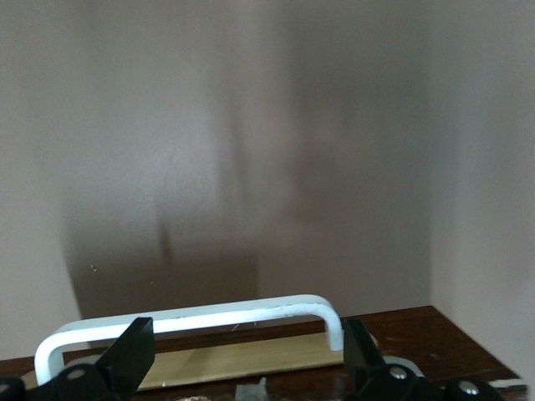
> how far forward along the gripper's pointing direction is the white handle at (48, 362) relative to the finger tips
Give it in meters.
0.009 m in the pointing direction.
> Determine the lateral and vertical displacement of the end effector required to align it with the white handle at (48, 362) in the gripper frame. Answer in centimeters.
The gripper should go 11.0 cm left and 2.5 cm down.
